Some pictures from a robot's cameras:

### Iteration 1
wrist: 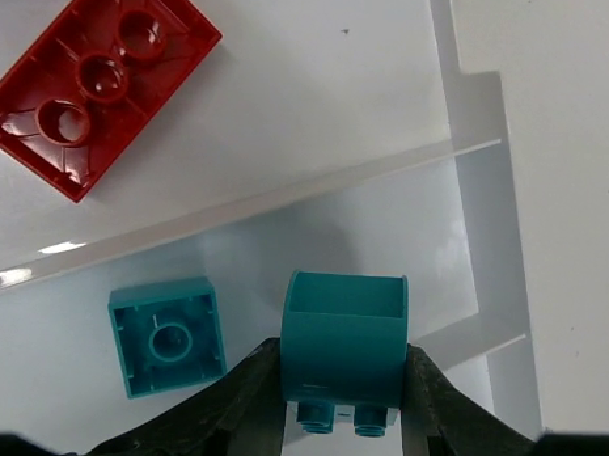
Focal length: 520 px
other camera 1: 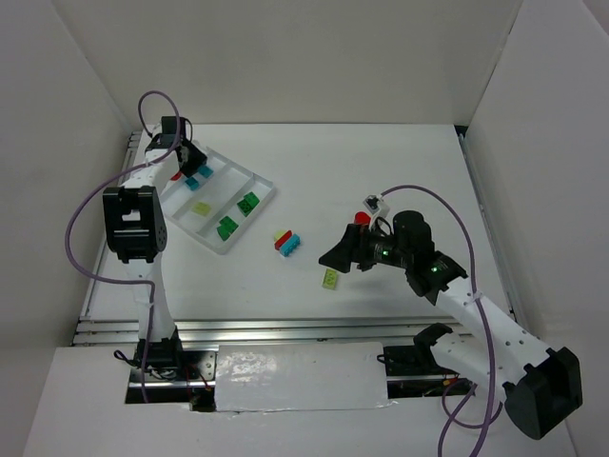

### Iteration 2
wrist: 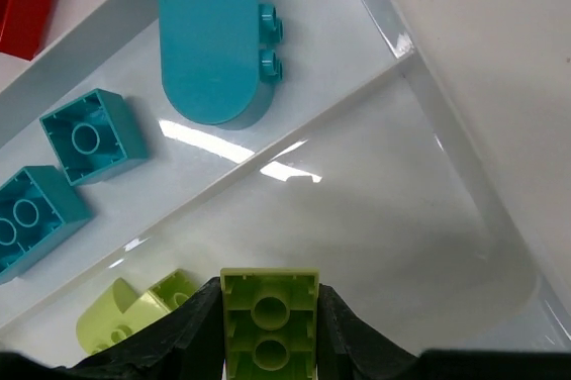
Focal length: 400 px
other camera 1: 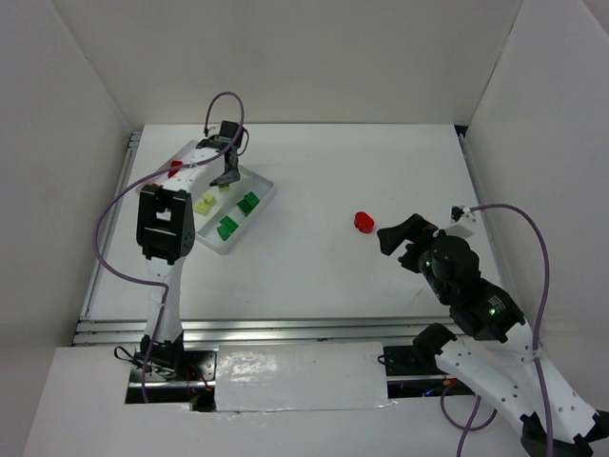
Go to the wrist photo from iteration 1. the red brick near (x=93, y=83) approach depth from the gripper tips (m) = 0.05
